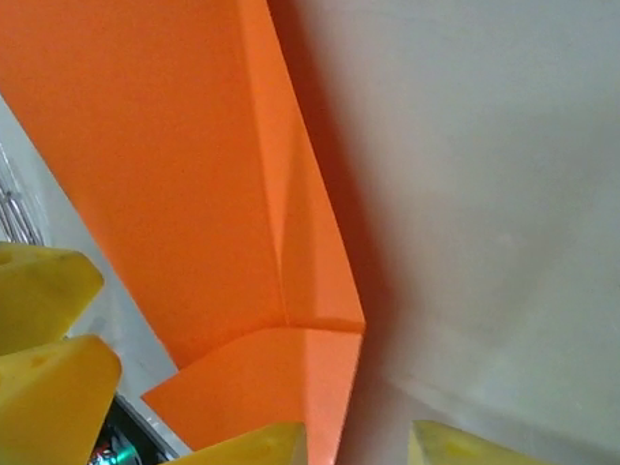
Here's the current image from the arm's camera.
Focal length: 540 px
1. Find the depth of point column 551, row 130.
approximately 2.9 inches
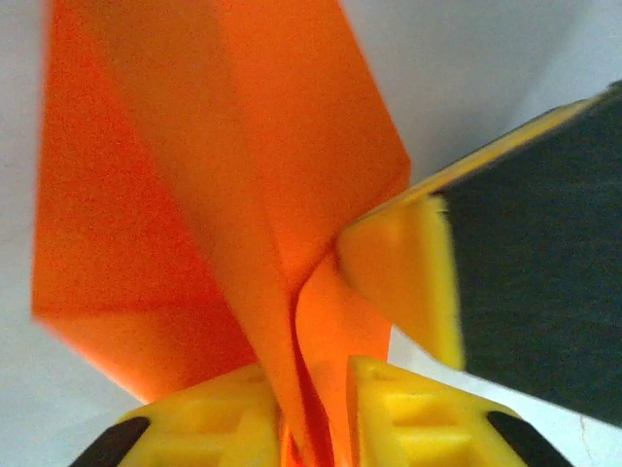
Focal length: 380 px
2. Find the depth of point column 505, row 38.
approximately 5.0 inches
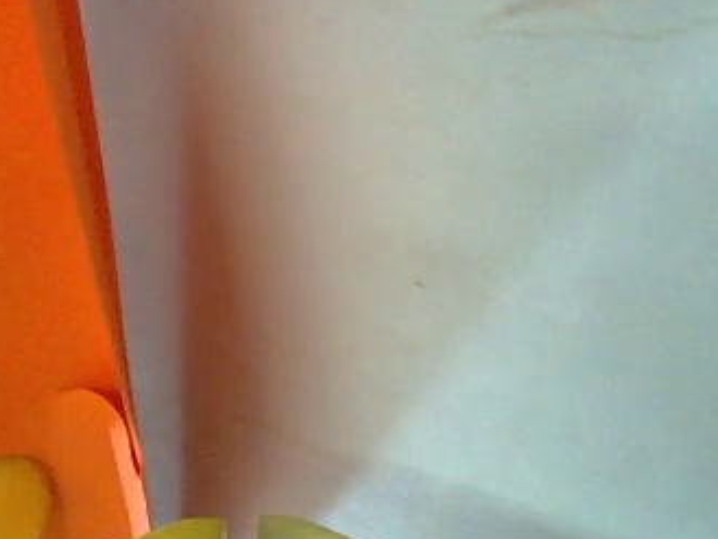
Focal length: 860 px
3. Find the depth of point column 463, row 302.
approximately 4.4 inches
